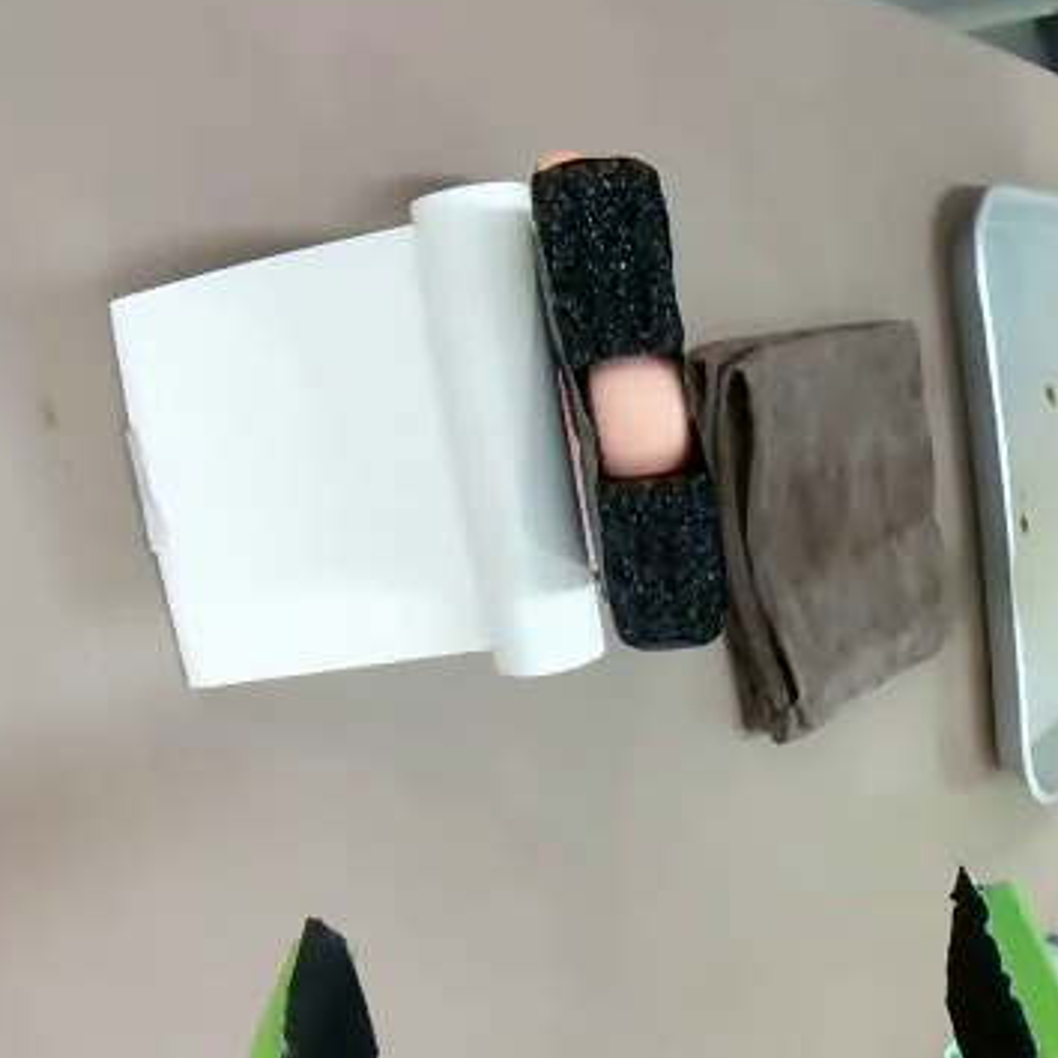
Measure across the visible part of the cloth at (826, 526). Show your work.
Physical span ~ 16.2 cm
Edge pixels: (799, 334), (851, 698)
Apparent span = sqrt((851 - 799)**2 + (698 - 334)**2) = 368 px
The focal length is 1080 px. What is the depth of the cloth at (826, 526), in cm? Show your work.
Depth = focal length * physical span / apparent span = 1080 * 16.2 / 368 = 47.5 cm
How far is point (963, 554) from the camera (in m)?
0.57
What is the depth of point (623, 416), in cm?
17.0
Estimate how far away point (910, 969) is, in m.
0.57
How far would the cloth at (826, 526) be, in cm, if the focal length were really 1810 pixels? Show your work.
Depth = focal length * physical span / apparent span = 1810 * 16.2 / 368 = 79.7 cm
